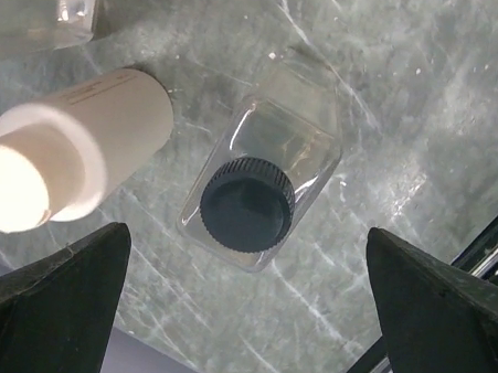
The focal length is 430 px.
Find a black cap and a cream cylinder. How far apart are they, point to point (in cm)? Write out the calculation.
Black cap: pixel (257, 189), depth ≈ 15.5 cm
Cream cylinder: pixel (64, 156), depth ≈ 21.6 cm
Offset in the image plane ≈ 9.7 cm
Depth offset = 21.6 - 15.5 = 6.1 cm
Distance = √(offset in the image plane² + depth offset²) = √(9.7² + 6.1²) = 11.5 cm
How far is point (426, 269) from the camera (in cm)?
10.0
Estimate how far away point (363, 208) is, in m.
0.35
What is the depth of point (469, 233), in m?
0.34
